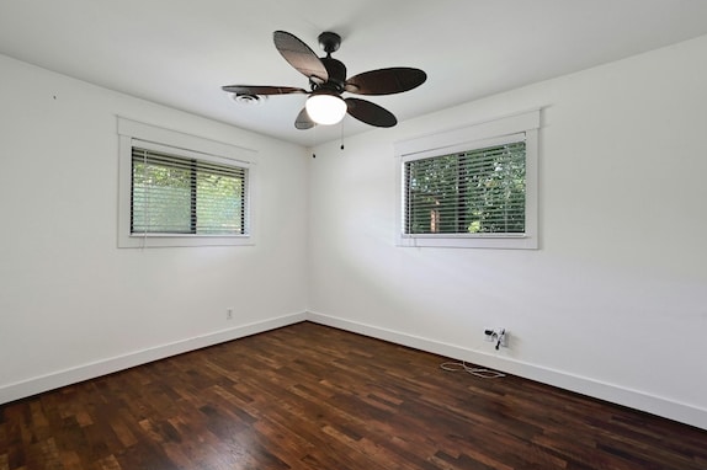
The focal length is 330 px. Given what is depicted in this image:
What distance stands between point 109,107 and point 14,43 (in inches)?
27.7

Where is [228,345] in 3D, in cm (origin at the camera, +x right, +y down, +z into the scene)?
(-139, 123, 364)

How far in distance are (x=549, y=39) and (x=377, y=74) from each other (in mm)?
1275

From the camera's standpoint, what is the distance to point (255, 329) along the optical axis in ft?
13.3

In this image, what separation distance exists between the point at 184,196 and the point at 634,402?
4.23 m

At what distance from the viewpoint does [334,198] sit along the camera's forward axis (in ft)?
14.5

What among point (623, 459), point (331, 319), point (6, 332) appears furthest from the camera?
point (331, 319)

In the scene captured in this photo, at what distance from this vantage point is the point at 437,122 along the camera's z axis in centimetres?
342

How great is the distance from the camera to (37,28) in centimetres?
202

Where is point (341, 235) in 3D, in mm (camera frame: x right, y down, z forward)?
(-158, 7, 4318)

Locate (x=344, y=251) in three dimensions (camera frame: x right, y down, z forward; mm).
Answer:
(-124, 216, 4288)

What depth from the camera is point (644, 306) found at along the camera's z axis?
2.38m

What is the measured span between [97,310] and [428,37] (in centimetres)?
335

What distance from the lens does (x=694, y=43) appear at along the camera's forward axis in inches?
87.0

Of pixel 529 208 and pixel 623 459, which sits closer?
pixel 623 459

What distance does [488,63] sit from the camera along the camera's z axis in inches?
98.3

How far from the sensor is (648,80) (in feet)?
7.73

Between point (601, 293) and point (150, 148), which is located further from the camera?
point (150, 148)

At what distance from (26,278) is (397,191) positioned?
3338 millimetres

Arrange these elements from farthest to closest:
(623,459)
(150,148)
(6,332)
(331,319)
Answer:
(331,319)
(150,148)
(6,332)
(623,459)

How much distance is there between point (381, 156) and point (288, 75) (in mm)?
1594

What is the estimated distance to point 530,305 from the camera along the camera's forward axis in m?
2.86

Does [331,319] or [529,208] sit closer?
[529,208]
